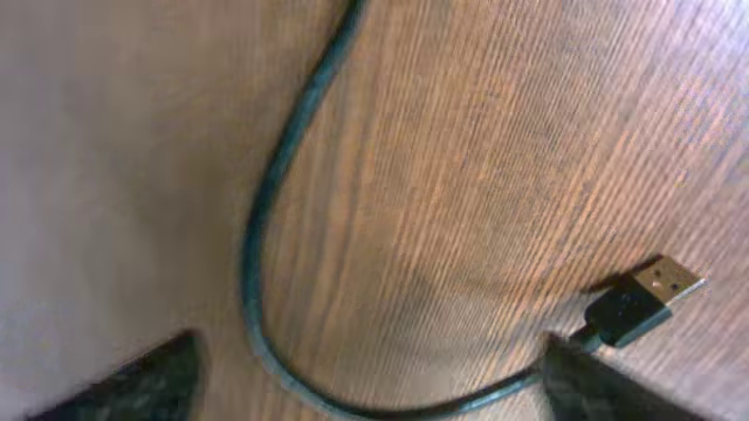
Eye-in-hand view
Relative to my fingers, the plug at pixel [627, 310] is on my right.
